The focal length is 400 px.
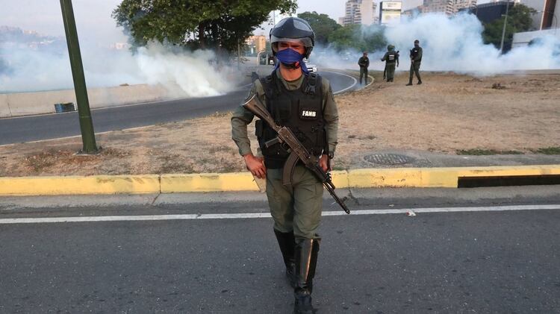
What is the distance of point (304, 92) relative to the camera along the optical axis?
2.55 metres

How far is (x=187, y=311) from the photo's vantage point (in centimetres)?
275

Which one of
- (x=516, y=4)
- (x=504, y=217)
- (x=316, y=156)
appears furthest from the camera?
(x=516, y=4)

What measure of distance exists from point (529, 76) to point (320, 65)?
35641 millimetres

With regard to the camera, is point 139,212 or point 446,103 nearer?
point 139,212

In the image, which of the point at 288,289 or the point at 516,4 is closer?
the point at 288,289

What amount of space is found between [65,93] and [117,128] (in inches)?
260

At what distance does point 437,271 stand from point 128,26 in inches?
1081

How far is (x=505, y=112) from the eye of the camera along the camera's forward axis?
9445 mm

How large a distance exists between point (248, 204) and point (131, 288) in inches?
72.5

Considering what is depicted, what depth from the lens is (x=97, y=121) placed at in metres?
11.6

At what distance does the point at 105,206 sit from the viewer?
4.68m

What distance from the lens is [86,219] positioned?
431 cm

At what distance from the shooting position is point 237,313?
2.71 meters

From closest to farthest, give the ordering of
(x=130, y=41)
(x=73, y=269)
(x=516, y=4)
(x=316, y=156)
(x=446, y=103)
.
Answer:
(x=316, y=156)
(x=73, y=269)
(x=446, y=103)
(x=130, y=41)
(x=516, y=4)

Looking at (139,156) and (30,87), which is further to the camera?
(30,87)

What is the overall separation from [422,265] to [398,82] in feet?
55.5

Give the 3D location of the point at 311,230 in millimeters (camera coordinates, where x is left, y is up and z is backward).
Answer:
(-210, -489, -2666)

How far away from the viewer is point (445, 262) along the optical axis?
329 centimetres

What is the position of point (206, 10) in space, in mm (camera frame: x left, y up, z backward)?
(3562, 7088, -19531)

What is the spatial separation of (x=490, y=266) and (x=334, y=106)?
6.07 ft

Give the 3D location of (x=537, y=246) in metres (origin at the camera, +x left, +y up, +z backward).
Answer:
(-2.24, -0.78, -3.51)

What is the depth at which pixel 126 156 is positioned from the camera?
247 inches
